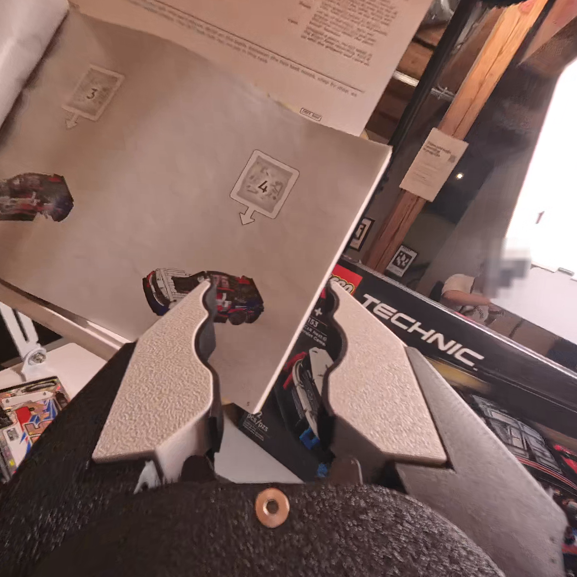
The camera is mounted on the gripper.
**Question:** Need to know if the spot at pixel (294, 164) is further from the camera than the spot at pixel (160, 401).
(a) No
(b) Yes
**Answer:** (b) Yes

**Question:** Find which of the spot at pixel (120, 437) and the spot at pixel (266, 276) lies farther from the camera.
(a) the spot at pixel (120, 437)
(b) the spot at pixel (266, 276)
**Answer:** (b) the spot at pixel (266, 276)

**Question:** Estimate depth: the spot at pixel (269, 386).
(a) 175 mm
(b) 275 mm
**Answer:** (a) 175 mm

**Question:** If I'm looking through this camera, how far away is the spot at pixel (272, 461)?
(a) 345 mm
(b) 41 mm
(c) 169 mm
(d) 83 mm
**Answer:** (a) 345 mm

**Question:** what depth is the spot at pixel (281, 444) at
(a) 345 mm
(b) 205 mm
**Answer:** (a) 345 mm

